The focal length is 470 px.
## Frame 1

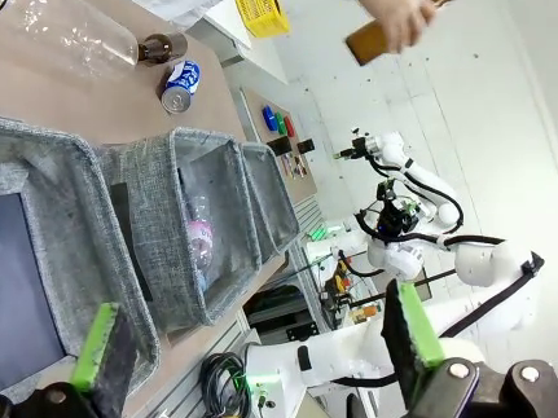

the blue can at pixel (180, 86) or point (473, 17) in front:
The blue can at pixel (180, 86).
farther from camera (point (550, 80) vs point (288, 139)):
Point (550, 80).
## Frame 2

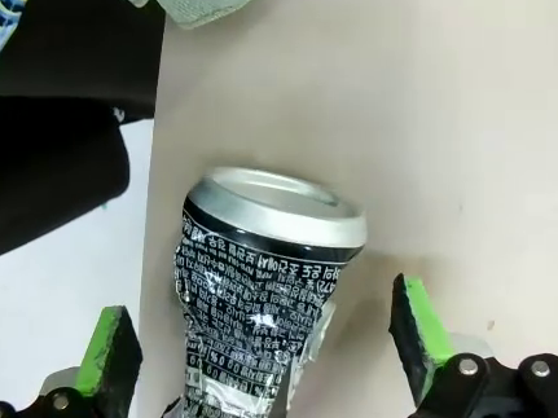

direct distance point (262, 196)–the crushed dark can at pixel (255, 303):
0.03 meters.
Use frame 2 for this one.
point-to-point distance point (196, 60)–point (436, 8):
0.08 meters.
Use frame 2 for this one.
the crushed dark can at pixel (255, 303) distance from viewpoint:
0.12 meters.
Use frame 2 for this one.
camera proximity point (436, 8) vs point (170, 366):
Point (436, 8).
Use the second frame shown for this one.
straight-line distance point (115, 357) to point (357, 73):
0.11 meters.
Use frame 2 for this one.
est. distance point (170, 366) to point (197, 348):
0.05 meters.
